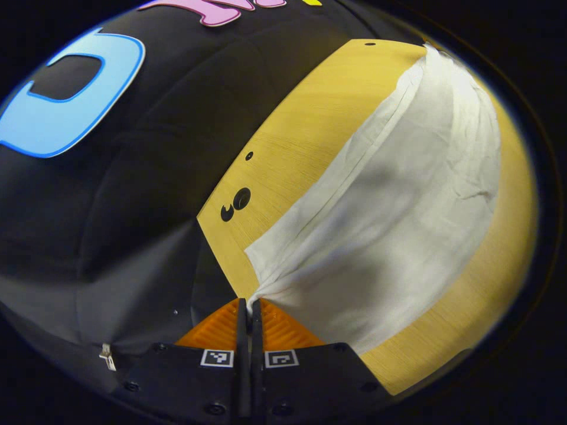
How far into the scene is the yellow wood-grain bench located at (288, 141), counting from the camera in cm? A rough figure will do. Just the number. -> 39
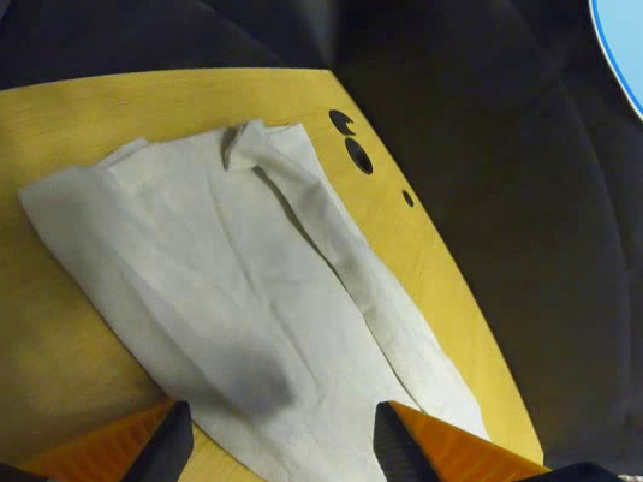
How far into the scene is pixel (499, 409), counting from the camera in cm? A rough figure will do. Just the number. -> 53
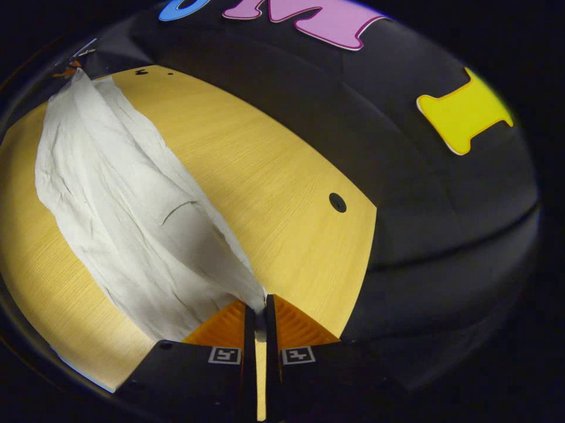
How far into the scene is pixel (252, 241), counting from the camera in cm? A rough figure will do. Just the number. -> 27
